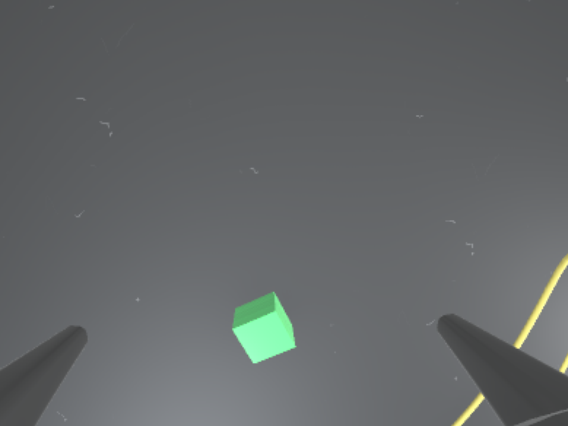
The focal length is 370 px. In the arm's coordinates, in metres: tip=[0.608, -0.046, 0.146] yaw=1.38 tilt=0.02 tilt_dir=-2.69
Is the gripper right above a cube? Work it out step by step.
Cube: pixel (263, 327)
Spot straight below the gripper: (261, 240)
Offset right in the picture ≈ 0.000 m
Offset up in the picture ≈ -0.041 m
Picture right, in the arm's axes = (cos(yaw), sin(yaw)) = (cos(1.38), sin(1.38)) = (0.190, 0.982)
Picture up, in the arm's axes = (-sin(yaw), cos(yaw)) = (-0.982, 0.190)
Move = offset right · picture right + offset up · picture up = 0.000 · (0.190, 0.982) + (-0.041) · (-0.982, 0.190) = (0.040, -0.008) m
Target = tip + move = (0.608, -0.046) + (0.040, -0.008) = (0.648, -0.054) m
Length of the move = √(0.040² + (-0.008)²) = 0.041 m
Lined up (within 0.02 m)? 0.041 ≥ 0.02, so no
